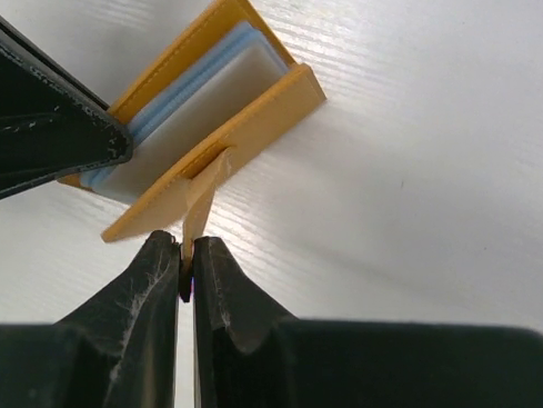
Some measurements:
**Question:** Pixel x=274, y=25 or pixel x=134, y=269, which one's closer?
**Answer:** Pixel x=134, y=269.

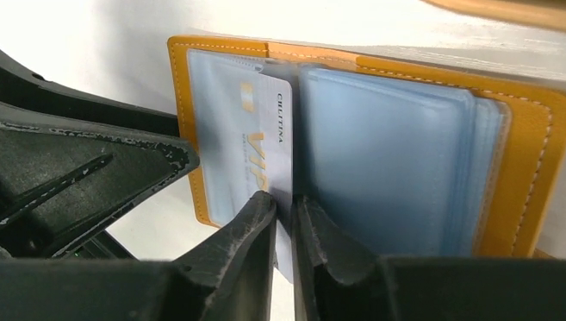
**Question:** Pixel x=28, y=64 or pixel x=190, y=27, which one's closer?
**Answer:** Pixel x=190, y=27.

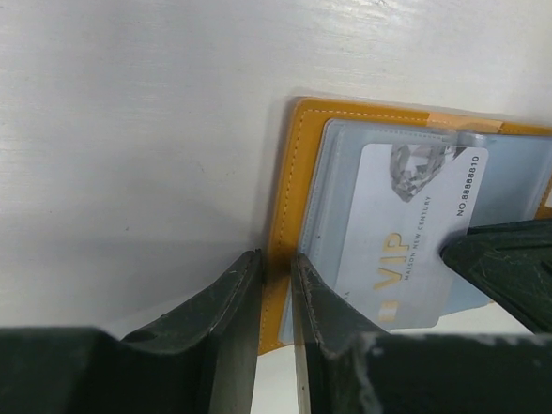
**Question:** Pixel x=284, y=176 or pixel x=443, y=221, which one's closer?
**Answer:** Pixel x=284, y=176.

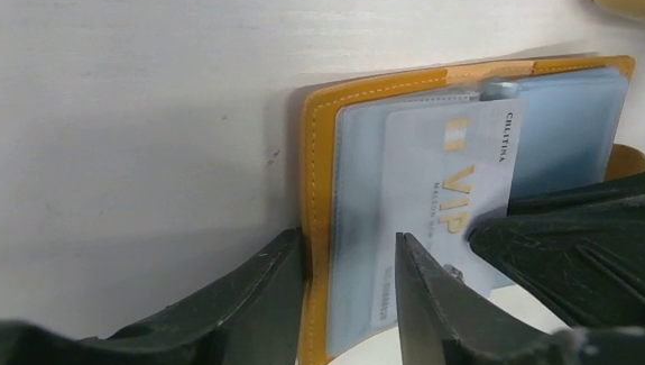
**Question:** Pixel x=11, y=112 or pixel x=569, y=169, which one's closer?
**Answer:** Pixel x=11, y=112.

